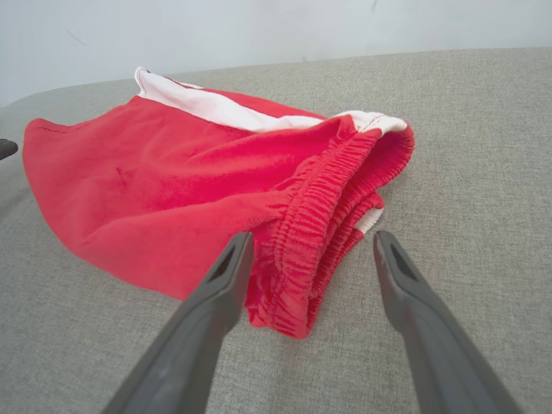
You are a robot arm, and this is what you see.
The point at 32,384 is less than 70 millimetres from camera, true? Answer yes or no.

No

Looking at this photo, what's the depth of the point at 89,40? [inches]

It's roughly 23 inches from the lens.

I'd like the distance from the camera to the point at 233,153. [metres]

Looks like 0.19 metres.

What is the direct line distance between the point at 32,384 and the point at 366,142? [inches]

~8 inches

